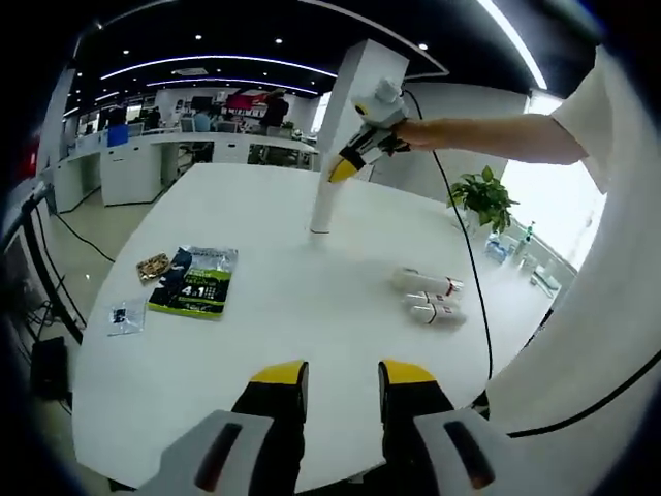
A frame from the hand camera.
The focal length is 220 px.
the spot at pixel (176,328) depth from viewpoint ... 199 millimetres
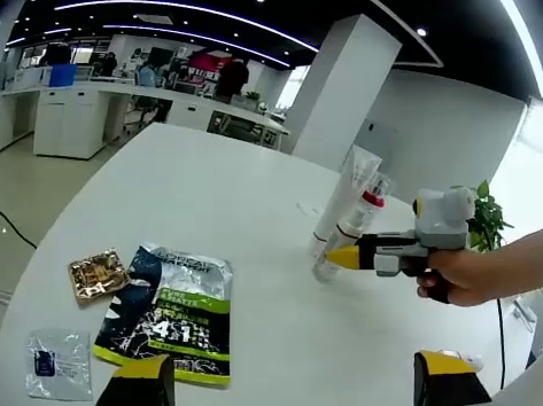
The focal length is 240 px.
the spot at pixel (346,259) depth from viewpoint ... 290 millimetres
